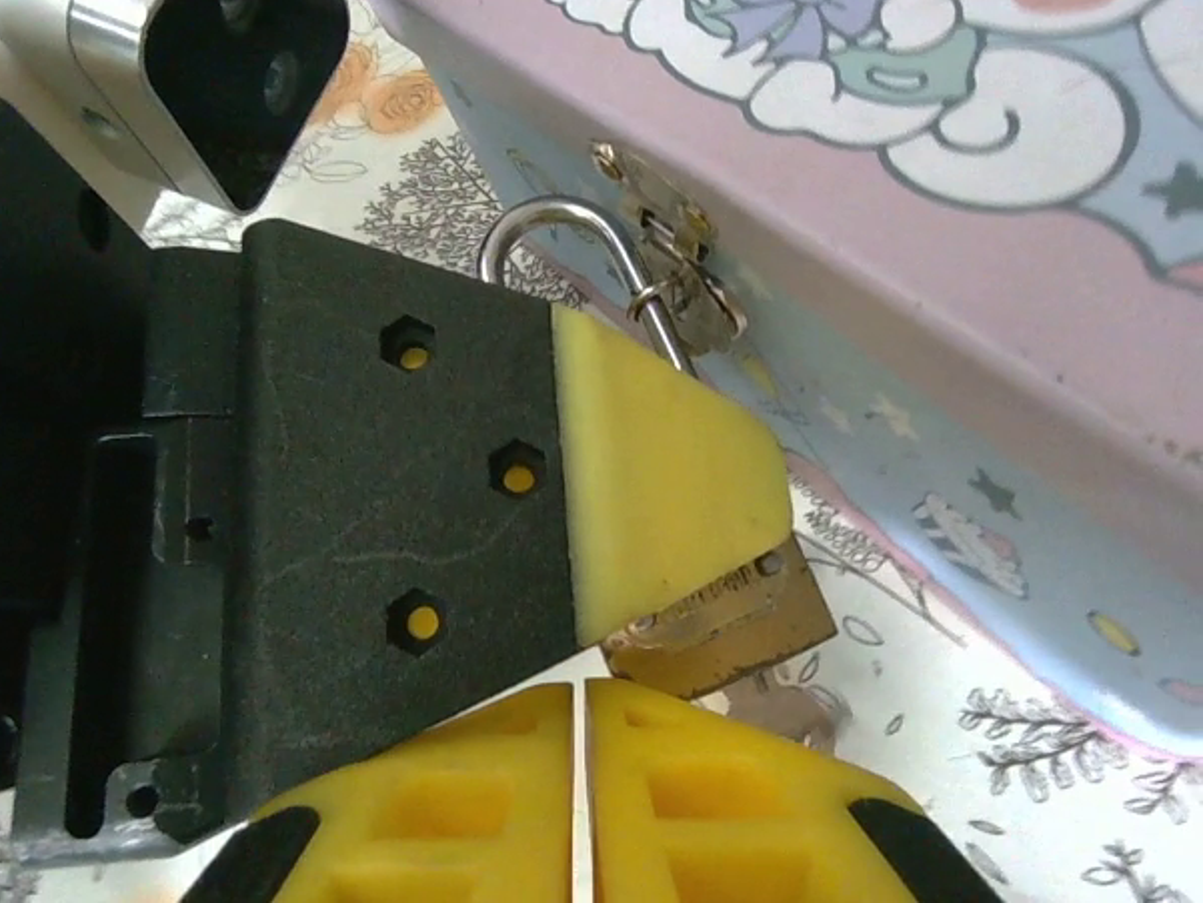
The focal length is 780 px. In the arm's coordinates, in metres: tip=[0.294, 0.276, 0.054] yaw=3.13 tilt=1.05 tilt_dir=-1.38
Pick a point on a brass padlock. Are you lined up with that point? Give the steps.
Brass padlock: at (723, 633)
Where the gripper would land if lowered vertically: (578, 719)
Offset right in the image ≈ 0.018 m
Offset up in the image ≈ 0.010 m
Image right, in the arm's axes = (cos(yaw), sin(yaw)) = (cos(3.13), sin(3.13)) = (-1.000, 0.012)
Image up, in the arm's axes = (-sin(yaw), cos(yaw)) = (-0.012, -1.000)
Move = offset right · image right + offset up · image up = 0.018 · (-1.000, 0.012) + 0.010 · (-0.012, -1.000) = (-0.018, -0.010) m
New position = tip + move = (0.294, 0.276) + (-0.018, -0.010) = (0.276, 0.266) m
Length of the move = √((-0.018)² + (-0.010)²) = 0.021 m
Lined up (within 0.02 m)? 0.021 ≥ 0.02, so no
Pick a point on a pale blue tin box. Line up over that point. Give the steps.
Pale blue tin box: at (963, 203)
Where the gripper would land if lowered vertically: (578, 719)
Offset right in the image ≈ 0.050 m
Offset up in the image ≈ 0.034 m
Image right, in the arm's axes = (cos(yaw), sin(yaw)) = (cos(3.13), sin(3.13)) = (-1.000, 0.012)
Image up, in the arm's axes = (-sin(yaw), cos(yaw)) = (-0.012, -1.000)
Move = offset right · image right + offset up · image up = 0.050 · (-1.000, 0.012) + 0.034 · (-0.012, -1.000) = (-0.050, -0.033) m
New position = tip + move = (0.294, 0.276) + (-0.050, -0.033) = (0.244, 0.243) m
Length of the move = √((-0.050)² + (-0.033)²) = 0.060 m
Lined up already (within 0.02 m)? 0.060 ≥ 0.02, so no
